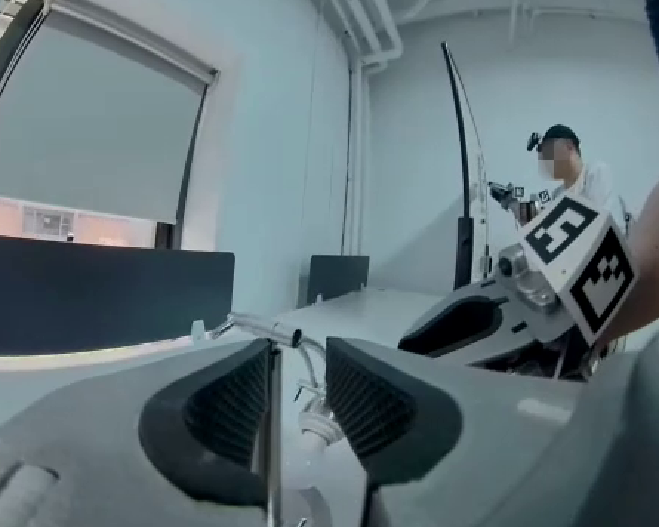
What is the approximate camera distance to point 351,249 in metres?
1.607

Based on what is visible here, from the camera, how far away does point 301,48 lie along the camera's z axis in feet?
3.092

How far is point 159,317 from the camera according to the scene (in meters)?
0.462

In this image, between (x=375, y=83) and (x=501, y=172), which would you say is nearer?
(x=501, y=172)

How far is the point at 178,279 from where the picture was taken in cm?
49.7

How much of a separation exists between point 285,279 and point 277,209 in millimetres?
334

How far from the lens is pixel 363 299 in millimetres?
1335

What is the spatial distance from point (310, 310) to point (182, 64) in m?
1.208

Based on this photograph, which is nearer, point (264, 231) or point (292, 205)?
point (264, 231)

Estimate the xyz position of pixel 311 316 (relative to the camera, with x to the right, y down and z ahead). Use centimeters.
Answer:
(-7.6, 23.2, 97.7)

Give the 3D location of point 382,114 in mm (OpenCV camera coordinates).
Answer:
(503, -1300, 1704)

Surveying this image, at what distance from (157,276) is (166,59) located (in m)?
0.815

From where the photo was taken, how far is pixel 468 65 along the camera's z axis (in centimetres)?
138.4

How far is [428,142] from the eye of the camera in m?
1.583

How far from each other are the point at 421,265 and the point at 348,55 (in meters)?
1.928

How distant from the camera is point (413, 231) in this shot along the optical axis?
165.1 cm

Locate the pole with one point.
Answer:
[267,447]

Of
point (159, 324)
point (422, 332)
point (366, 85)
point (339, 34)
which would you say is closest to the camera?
point (422, 332)
